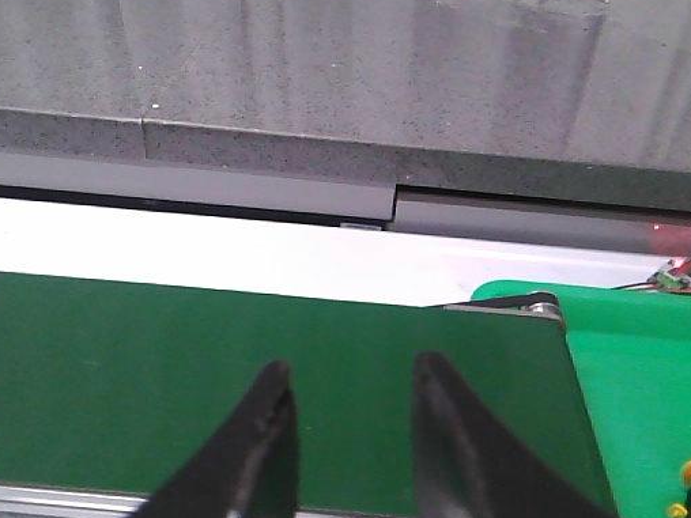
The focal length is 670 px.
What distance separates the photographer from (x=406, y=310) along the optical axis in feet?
1.410

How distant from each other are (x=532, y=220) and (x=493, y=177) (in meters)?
0.071

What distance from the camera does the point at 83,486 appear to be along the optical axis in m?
0.323

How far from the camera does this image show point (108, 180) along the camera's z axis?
23.97 inches

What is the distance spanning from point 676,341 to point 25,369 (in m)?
0.454

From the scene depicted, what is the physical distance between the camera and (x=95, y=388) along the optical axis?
0.368 metres

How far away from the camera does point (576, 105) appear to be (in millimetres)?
644

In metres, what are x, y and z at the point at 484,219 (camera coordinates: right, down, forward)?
(0.128, -0.036, 0.614)

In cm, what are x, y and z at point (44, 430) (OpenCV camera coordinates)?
(-15.1, 8.6, 34.5)

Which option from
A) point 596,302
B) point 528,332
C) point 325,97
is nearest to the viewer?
point 528,332

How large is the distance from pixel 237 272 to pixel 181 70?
22.3 cm

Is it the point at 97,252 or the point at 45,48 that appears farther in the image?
the point at 45,48

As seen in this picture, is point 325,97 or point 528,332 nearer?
point 528,332

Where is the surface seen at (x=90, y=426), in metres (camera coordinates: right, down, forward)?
(-0.130, 0.085, 0.349)

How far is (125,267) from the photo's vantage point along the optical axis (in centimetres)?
54.9

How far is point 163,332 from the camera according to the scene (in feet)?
1.321

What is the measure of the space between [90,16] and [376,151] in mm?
394

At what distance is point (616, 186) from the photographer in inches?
22.18

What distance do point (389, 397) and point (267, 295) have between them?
4.27 inches

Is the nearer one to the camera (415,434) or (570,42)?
(415,434)

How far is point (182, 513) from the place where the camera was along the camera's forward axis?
0.232ft

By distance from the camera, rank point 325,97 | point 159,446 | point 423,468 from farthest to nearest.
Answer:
1. point 325,97
2. point 159,446
3. point 423,468

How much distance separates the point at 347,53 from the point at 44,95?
0.306 meters
